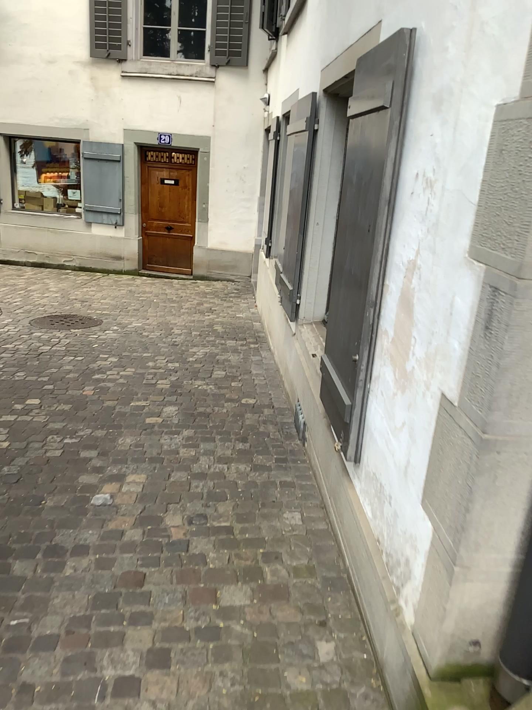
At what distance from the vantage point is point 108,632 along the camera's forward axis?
6.08 ft

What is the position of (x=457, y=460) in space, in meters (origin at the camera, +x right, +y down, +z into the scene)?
(0.45, 0.26, 1.37)

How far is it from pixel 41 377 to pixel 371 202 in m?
3.12

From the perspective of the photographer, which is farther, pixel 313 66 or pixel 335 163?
pixel 313 66

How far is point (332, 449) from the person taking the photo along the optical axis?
105 inches

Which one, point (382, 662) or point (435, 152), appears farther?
point (382, 662)

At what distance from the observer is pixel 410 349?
66.9 inches

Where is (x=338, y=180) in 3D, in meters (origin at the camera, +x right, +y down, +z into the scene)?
(0.35, -0.80, 2.83)

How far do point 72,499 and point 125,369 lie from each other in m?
1.97

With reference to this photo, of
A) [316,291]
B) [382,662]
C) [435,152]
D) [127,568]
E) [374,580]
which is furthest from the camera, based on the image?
[316,291]

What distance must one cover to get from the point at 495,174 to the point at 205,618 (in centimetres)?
158

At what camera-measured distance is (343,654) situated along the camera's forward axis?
179cm

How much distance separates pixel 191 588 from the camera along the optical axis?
2070mm

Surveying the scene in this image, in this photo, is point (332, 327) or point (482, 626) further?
point (332, 327)

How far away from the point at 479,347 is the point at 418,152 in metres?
0.74

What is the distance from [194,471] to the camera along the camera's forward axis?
297cm

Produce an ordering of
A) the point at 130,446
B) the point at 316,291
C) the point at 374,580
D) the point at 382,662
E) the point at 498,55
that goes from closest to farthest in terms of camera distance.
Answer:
the point at 498,55
the point at 382,662
the point at 374,580
the point at 130,446
the point at 316,291

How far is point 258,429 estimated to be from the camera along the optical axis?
11.6 ft

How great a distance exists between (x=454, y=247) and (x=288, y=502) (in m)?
1.63

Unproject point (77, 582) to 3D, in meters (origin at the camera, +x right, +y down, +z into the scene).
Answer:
(-0.67, 0.84, 2.09)

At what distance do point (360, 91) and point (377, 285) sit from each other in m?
0.73

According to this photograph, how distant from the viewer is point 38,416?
3629 mm

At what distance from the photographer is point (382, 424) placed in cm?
192
